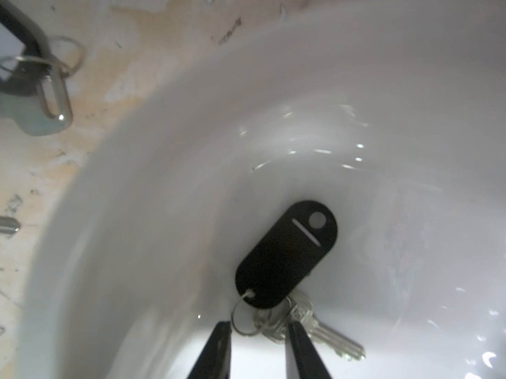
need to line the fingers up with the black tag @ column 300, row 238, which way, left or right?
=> Right, judging by the image.
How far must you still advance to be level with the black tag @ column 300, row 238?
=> Something like 17 millimeters.
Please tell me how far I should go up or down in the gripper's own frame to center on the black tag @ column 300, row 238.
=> 34 millimeters up in the wrist view.
